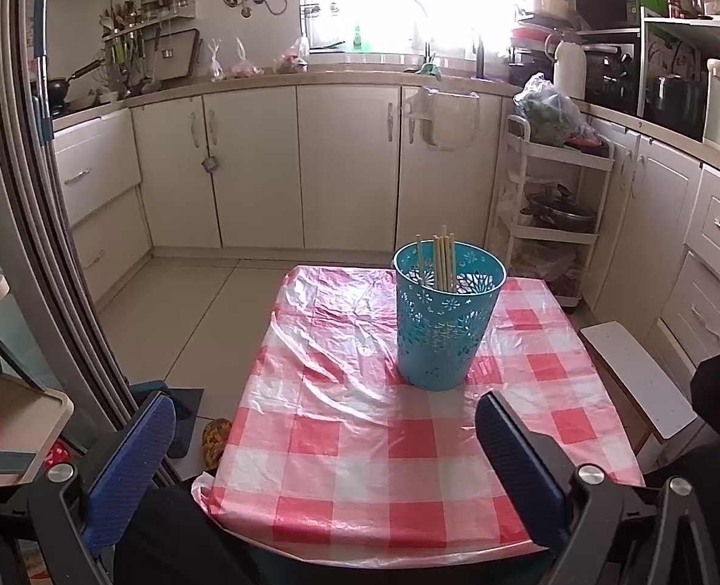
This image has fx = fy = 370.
Query: Please tell me the depth of the blue perforated utensil holder as seen from the camera. (in centimetres) A rough figure will do.
Result: Roughly 39 centimetres.
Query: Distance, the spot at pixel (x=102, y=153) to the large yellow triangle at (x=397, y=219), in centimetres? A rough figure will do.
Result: I can't spot any large yellow triangle.
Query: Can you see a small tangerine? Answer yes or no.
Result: No.
Query: Find any cream cabinets. Give the pixel, then the depth in centimetres.
Result: (x=344, y=163), 132 centimetres
Query: Please determine how far apart the spot at pixel (x=336, y=0) and the table at (x=423, y=460) are. (in centimetres) A rough figure will do.
Result: That's roughly 193 centimetres.
